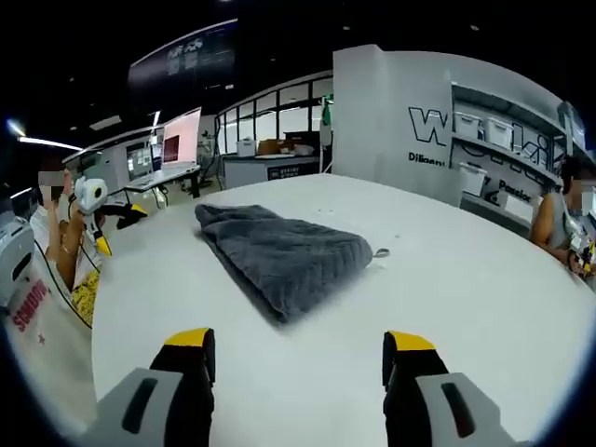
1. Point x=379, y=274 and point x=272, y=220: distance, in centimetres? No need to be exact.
Estimated: 22 centimetres.
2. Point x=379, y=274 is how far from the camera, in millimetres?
300 millimetres from the camera.
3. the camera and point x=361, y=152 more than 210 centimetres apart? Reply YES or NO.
YES
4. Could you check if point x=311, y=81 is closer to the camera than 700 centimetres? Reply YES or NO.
YES
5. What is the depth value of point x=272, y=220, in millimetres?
Point x=272, y=220 sits about 368 millimetres away.
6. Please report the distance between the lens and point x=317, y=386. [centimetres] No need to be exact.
Roughly 15 centimetres from the viewpoint.
